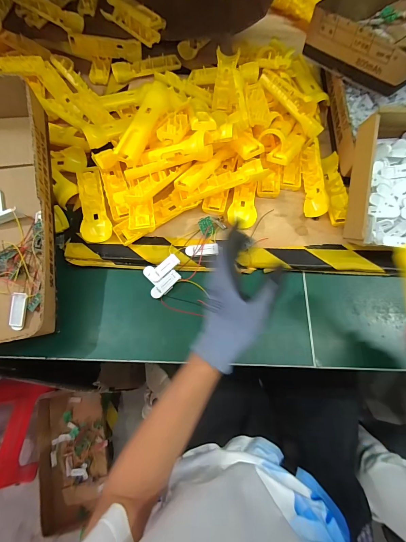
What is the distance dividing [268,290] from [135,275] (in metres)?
0.258

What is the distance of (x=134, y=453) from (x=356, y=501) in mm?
428

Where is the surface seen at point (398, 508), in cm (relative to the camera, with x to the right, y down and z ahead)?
(40.8, 49.5, 56.2)

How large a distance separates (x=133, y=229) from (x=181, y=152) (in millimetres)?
155

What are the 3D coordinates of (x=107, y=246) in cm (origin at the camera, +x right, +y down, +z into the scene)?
(-17.0, -4.3, 48.1)

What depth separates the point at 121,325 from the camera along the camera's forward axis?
443mm

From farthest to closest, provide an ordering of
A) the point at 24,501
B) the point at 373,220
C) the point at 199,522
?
the point at 24,501 > the point at 373,220 > the point at 199,522

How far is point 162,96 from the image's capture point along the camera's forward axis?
50.7cm

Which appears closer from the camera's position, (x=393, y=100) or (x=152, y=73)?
(x=393, y=100)

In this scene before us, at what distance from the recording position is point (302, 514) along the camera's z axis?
0.383 m

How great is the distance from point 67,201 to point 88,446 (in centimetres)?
92.7

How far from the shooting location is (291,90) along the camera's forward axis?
1.781ft

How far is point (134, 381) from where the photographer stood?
2.706 feet

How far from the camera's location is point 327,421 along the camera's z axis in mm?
544

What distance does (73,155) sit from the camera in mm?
545

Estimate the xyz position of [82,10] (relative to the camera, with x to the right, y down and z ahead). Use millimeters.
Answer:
(-304, -654, 678)

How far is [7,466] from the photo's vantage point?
33.64 inches

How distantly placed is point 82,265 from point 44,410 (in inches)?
33.55

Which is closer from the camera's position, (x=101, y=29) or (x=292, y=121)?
(x=292, y=121)

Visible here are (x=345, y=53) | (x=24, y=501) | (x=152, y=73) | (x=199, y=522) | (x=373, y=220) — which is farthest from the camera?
(x=24, y=501)

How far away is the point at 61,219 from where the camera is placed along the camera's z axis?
50.1 centimetres

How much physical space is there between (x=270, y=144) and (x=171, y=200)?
0.230 m
